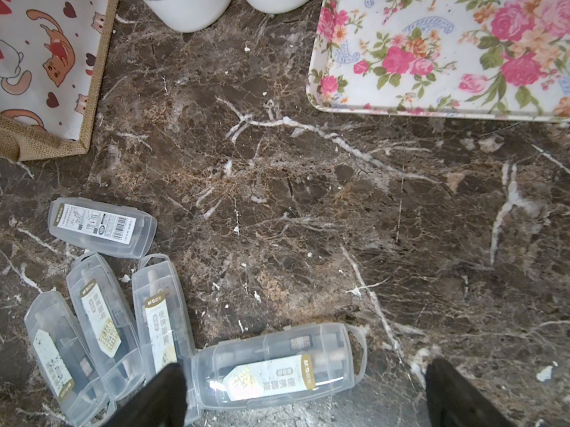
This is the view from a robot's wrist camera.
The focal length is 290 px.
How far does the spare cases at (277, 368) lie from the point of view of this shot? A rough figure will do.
22 centimeters
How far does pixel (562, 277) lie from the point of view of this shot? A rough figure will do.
18 centimeters
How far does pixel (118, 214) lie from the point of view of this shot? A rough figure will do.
30 centimeters
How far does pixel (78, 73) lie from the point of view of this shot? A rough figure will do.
37 centimeters
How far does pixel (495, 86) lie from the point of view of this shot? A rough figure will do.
21 centimeters
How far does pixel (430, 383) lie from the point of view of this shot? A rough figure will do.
9 centimeters
